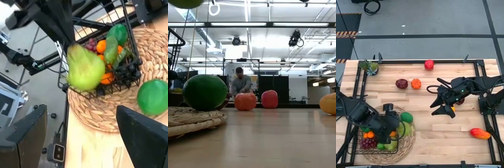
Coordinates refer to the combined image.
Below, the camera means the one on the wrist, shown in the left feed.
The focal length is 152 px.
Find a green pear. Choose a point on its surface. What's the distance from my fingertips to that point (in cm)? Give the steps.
Where the fingertips would meet: at (84, 111), depth ≈ 10.9 cm
Green pear: at (84, 66), depth ≈ 26.9 cm
Ahead = object depth - fingertip depth = 26.9 - 10.9 = 16.0 cm
Right of the fingertips ≈ 1.6 cm
Down from the fingertips ≈ -5.2 cm
Total distance = sqrt(ahead^2 + right^2 + down^2) = sqrt(16.0^2 + 1.6^2 + (-5.2)^2) = 16.9 cm
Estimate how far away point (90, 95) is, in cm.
49.6
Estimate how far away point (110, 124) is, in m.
0.409
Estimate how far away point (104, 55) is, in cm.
37.7
